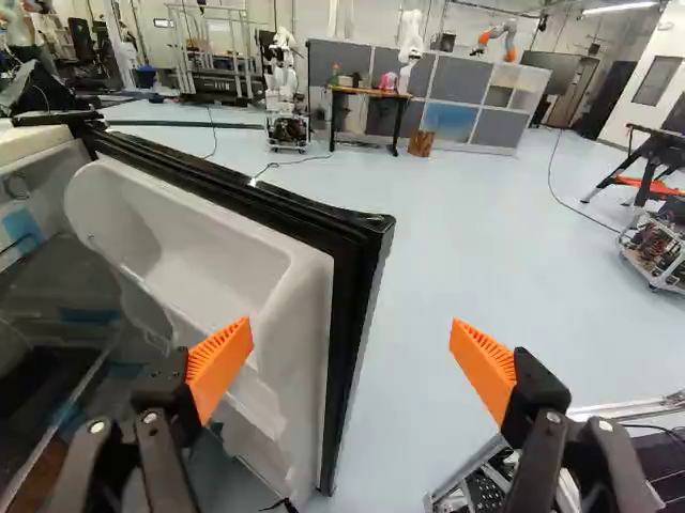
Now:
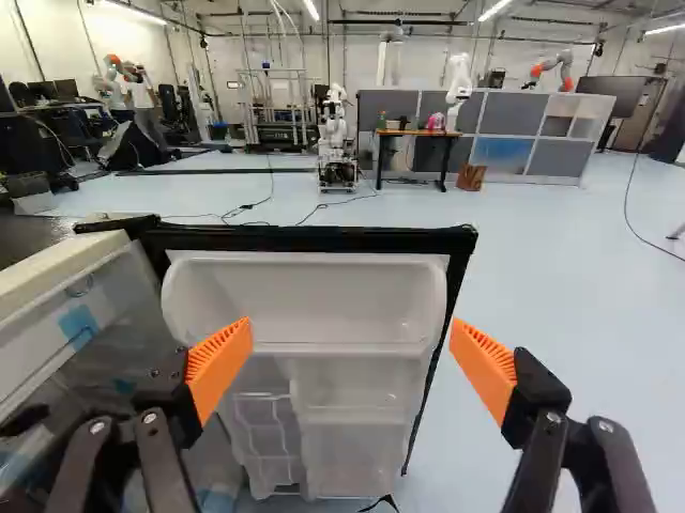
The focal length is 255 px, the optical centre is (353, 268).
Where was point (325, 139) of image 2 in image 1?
[274, 90]
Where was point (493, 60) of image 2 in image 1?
[446, 23]
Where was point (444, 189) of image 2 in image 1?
[396, 154]
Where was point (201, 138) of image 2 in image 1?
[124, 85]
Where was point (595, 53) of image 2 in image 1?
[539, 28]
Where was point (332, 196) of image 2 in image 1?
[283, 155]
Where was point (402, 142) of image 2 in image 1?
[355, 101]
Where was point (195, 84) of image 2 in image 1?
[114, 20]
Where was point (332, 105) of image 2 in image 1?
[279, 51]
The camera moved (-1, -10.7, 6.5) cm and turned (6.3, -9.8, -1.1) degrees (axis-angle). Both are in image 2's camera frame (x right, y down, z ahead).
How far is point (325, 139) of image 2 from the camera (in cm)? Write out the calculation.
Same point in image 1: (274, 90)
Lens distortion: small
Without the rotation = (274, 90) rotated by (-6.3, 9.8, 1.1) degrees = (326, 133)
Shift in y = 133 - 139 = -6 px, too small to triangulate
Depth ≈ 299.3 cm
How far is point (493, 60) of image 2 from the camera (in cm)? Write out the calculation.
Same point in image 1: (446, 23)
Lens distortion: too large to triangulate
Depth ≈ 631.9 cm
